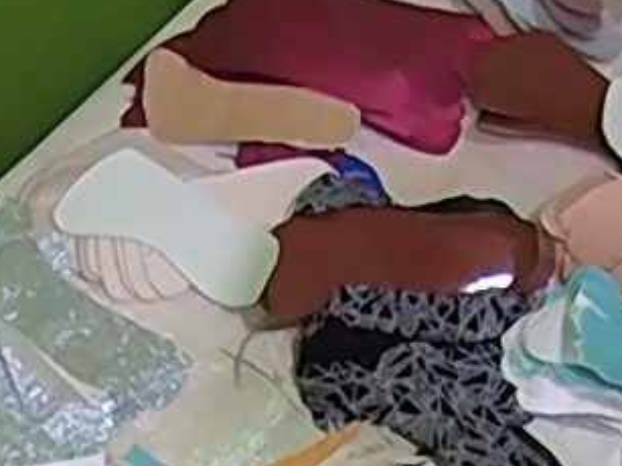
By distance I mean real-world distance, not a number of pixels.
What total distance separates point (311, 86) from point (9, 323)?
0.984 feet

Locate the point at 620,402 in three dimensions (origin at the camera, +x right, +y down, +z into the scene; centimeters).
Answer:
(20.1, 11.0, 77.3)

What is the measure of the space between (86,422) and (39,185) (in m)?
0.192

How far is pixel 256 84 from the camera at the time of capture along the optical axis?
90.9 cm

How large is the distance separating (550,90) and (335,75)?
0.170m

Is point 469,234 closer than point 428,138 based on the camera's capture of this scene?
Yes

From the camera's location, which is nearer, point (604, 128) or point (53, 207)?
point (53, 207)

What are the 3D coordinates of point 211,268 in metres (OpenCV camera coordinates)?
(-0.067, 0.024, 0.795)

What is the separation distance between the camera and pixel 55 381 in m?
0.755

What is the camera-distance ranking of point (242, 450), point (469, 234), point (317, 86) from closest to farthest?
point (242, 450) < point (469, 234) < point (317, 86)

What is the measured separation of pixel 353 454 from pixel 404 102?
293mm

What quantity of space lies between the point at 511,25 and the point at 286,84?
0.658 feet

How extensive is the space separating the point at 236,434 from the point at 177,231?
5.74 inches

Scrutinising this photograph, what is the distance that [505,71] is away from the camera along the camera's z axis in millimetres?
945

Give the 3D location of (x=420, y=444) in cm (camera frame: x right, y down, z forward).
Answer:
(7.0, 13.6, 76.0)

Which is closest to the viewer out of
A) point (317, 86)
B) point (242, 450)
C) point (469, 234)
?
point (242, 450)

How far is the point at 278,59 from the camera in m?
0.923

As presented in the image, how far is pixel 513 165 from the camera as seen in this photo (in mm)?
902

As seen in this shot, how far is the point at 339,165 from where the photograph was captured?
2.918 feet

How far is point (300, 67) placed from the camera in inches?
36.20

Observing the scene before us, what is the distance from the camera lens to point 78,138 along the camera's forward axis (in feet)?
2.925

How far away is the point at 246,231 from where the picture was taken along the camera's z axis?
2.628 feet
